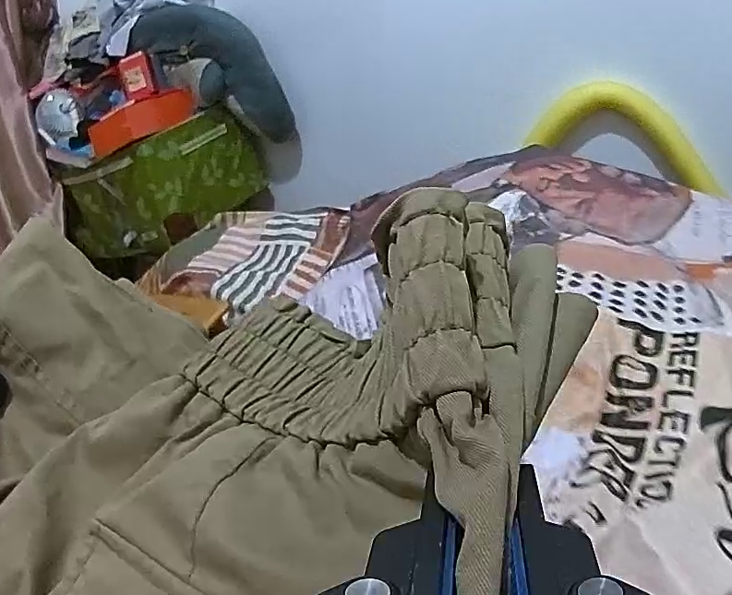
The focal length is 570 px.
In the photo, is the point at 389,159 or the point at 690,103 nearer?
the point at 690,103

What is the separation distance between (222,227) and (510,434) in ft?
3.229

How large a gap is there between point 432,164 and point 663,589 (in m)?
1.354

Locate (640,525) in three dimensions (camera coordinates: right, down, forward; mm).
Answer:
(130, 111, 237)

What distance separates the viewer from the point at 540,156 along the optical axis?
2.036 ft

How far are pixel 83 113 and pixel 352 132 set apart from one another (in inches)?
32.38

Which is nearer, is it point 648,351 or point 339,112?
point 648,351

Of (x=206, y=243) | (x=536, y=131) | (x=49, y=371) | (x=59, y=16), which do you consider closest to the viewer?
(x=49, y=371)

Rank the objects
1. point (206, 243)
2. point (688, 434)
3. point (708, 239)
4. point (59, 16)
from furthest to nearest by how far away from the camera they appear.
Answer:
point (59, 16) → point (206, 243) → point (708, 239) → point (688, 434)

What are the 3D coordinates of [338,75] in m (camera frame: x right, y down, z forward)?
(-0.092, -0.597, 1.458)

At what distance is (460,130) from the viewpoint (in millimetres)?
1384

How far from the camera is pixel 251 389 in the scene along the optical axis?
0.192m

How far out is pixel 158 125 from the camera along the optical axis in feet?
4.436

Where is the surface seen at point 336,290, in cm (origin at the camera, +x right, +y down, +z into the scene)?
(-3.0, -0.8, 57.5)

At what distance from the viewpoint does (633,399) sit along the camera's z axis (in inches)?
14.76

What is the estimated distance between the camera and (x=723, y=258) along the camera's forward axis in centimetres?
43.5

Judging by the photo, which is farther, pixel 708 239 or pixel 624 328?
pixel 708 239

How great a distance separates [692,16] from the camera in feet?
3.149

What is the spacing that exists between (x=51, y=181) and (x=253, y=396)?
1.632 m

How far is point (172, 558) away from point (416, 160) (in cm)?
142.1

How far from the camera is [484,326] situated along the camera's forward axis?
137 millimetres

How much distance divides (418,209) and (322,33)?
1.435m

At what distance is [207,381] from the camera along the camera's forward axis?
20.1 centimetres
